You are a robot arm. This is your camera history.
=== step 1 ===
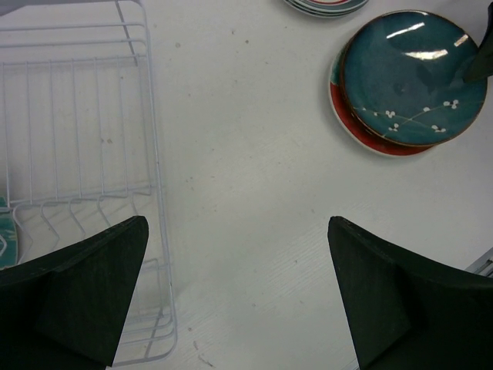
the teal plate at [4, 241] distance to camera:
37.0 cm
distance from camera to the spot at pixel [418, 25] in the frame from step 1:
45.8 cm
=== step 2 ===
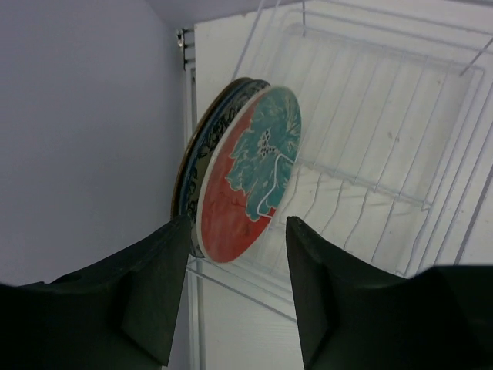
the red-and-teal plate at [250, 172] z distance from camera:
36.0 cm
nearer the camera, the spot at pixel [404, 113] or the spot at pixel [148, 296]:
The spot at pixel [148, 296]
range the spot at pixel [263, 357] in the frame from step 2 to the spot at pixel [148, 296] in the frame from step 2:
41.8 cm
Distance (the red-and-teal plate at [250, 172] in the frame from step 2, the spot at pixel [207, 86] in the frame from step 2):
22.5 cm
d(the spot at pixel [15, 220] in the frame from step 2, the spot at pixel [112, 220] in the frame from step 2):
12.1 cm
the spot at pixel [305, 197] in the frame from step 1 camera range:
44.9 cm
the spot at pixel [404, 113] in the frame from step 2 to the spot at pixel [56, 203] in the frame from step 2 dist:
44.9 cm
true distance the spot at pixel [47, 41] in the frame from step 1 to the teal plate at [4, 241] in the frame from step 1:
28.6 cm
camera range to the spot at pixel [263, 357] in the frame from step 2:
44.5 cm
